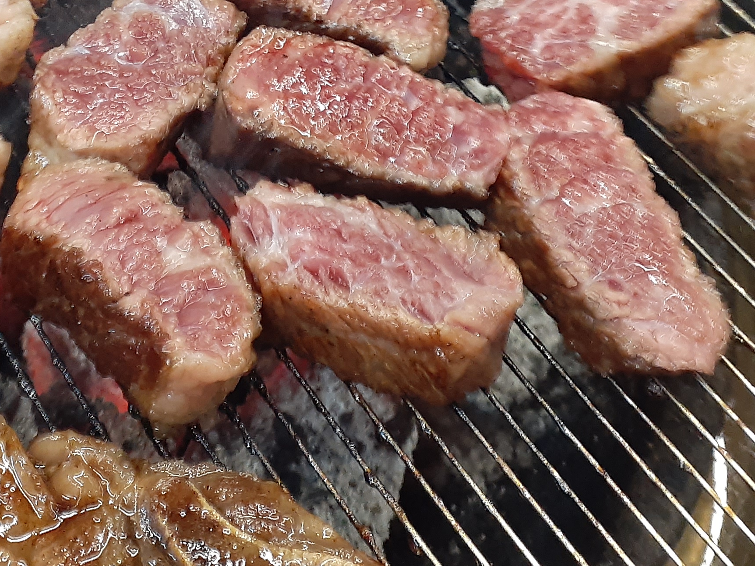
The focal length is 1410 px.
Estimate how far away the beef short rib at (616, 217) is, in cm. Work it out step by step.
Endpoints: (514, 101), (673, 373)
True size ≈ 5.3 cm
Size in pixels = √((673 - 514)² + (373 - 101)²) = 315 px
Distance = focal length · true size / size in pixels = 1410 · 5.3 / 315 = 23.7 cm
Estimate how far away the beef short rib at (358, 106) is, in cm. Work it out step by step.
Endpoints: (217, 83), (505, 158)
True size ≈ 5.5 cm
Size in pixels = √((505 - 217)² + (158 - 83)²) = 298 px
Distance = focal length · true size / size in pixels = 1410 · 5.5 / 298 = 26.0 cm
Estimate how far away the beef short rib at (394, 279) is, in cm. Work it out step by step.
Endpoints: (231, 218), (523, 301)
True size ≈ 5.0 cm
Size in pixels = √((523 - 231)² + (301 - 218)²) = 304 px
Distance = focal length · true size / size in pixels = 1410 · 5.0 / 304 = 23.2 cm
